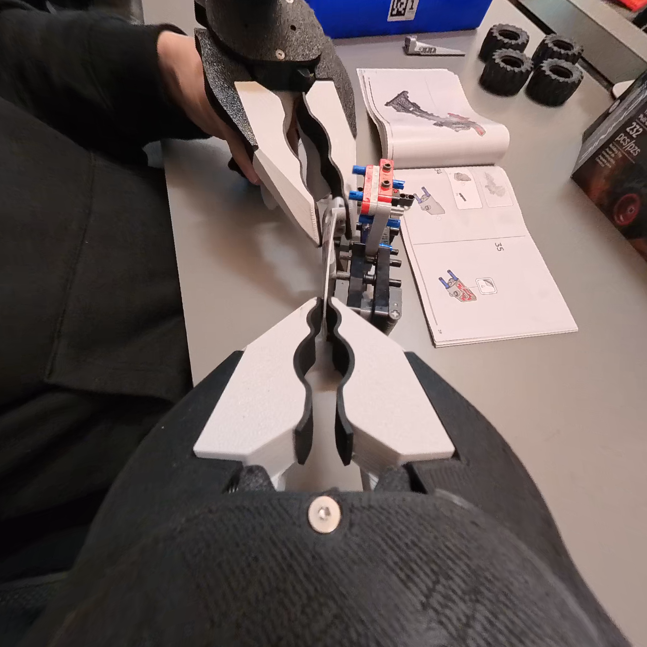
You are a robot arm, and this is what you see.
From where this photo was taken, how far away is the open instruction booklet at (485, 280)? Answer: 24.4 cm
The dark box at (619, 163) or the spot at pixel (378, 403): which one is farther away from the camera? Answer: the dark box at (619, 163)
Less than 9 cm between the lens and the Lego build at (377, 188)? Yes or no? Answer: no
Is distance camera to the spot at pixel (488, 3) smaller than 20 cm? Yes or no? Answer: no
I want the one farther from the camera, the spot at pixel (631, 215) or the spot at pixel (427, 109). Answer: the spot at pixel (427, 109)
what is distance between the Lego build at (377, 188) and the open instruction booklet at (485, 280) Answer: 14.8 cm
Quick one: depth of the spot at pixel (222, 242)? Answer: 24.6 cm
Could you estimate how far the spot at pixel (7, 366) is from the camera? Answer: 16.2 cm
